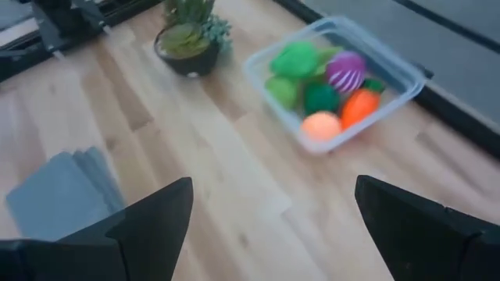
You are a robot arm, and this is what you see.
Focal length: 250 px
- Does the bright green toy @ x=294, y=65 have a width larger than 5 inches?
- no
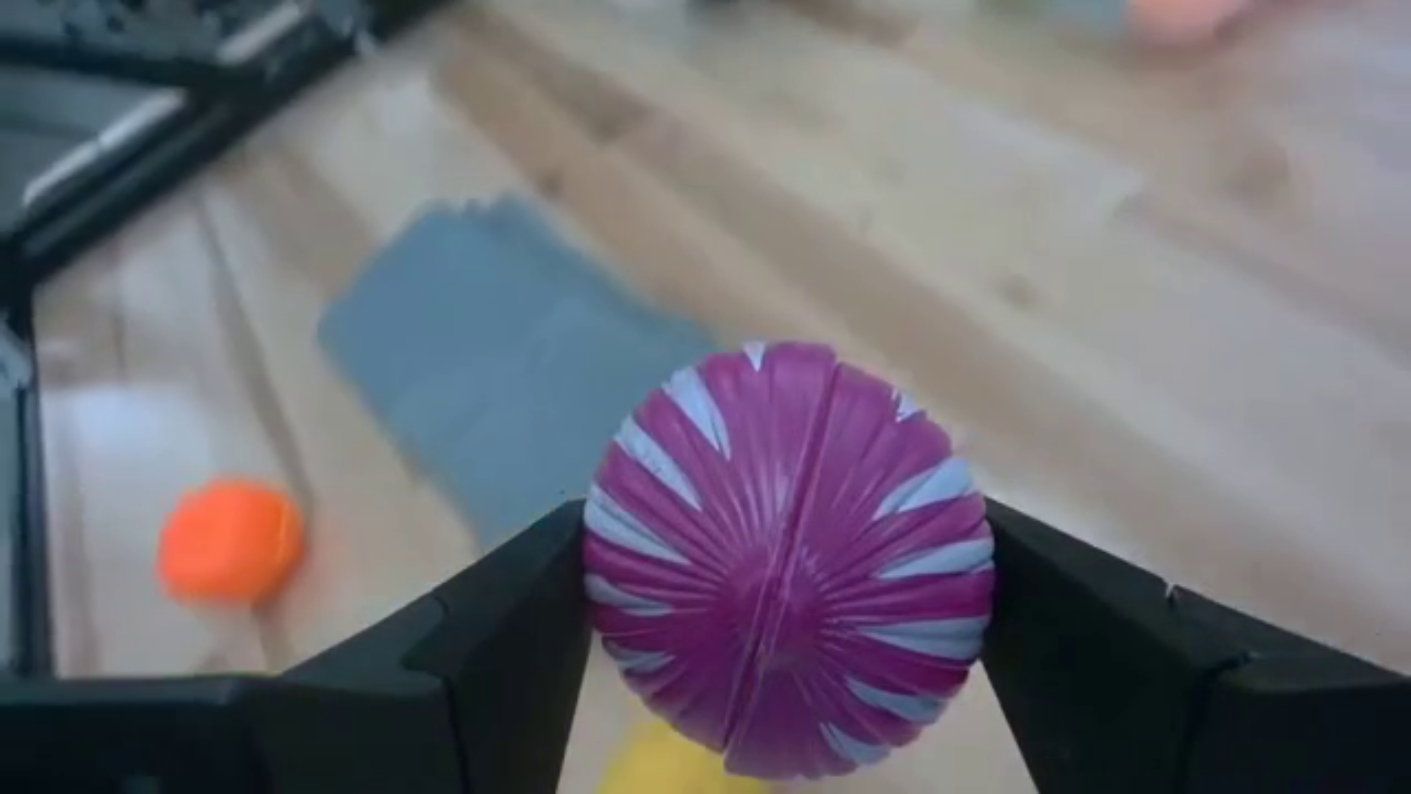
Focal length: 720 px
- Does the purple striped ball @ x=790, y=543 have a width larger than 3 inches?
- no
